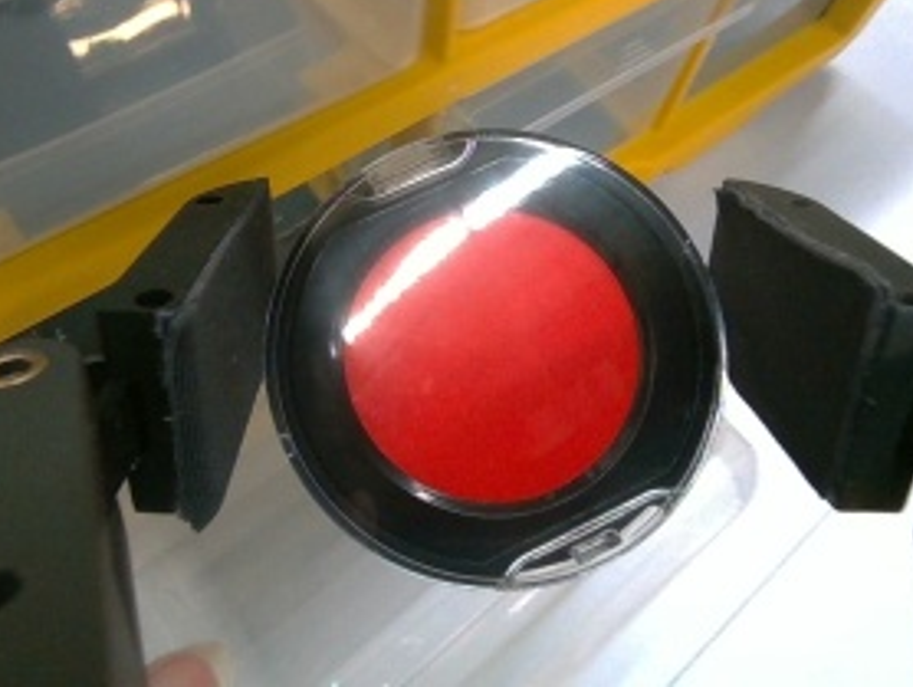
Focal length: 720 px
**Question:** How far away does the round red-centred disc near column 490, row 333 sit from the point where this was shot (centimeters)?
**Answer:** 8.9 centimeters

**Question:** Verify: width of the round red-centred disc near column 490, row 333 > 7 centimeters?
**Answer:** nope

